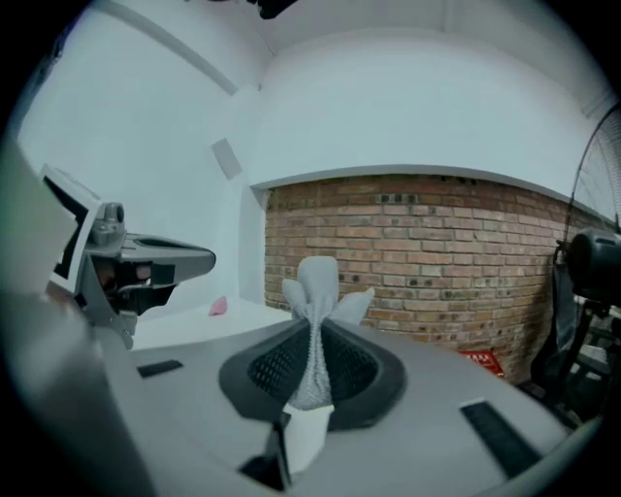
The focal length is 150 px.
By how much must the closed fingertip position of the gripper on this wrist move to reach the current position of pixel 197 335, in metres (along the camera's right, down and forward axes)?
(-0.390, 0.246, 0.264)

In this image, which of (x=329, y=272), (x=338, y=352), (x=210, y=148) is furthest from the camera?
(x=210, y=148)

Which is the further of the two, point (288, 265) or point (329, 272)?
point (288, 265)

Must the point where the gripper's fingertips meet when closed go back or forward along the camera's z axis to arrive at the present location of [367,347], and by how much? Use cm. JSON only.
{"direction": "back", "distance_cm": 4.4}

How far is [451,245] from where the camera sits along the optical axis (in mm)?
565

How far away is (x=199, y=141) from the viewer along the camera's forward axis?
0.591 m

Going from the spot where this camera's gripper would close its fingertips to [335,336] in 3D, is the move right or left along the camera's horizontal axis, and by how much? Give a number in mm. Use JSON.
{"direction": "right", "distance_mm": 20}

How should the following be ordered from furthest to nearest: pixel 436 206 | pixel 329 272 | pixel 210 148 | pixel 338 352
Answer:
1. pixel 210 148
2. pixel 436 206
3. pixel 329 272
4. pixel 338 352

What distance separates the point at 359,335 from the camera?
0.076 metres

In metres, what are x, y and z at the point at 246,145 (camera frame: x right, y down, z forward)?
(-0.426, -0.638, 0.761)

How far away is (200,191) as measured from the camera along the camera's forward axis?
657 millimetres

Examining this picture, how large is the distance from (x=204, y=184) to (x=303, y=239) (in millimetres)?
655

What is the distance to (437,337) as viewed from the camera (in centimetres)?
56.1

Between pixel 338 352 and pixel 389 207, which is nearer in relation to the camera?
pixel 338 352

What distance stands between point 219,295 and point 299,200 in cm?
76.0

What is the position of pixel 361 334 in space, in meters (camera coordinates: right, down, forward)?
(0.027, 0.052, 0.077)

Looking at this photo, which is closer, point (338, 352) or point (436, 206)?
point (338, 352)

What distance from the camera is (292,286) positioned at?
0.136 metres

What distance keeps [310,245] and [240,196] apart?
0.496m

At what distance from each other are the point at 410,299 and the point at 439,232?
35.9cm

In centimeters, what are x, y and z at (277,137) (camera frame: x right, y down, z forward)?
(-22.8, -65.8, 74.5)

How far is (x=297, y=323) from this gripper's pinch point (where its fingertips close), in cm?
1.1

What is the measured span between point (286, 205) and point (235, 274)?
1.692 feet

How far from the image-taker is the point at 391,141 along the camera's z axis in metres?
0.533

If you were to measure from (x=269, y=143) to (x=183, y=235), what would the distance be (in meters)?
0.711

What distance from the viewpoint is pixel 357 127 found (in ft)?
1.915

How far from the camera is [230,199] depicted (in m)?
0.795
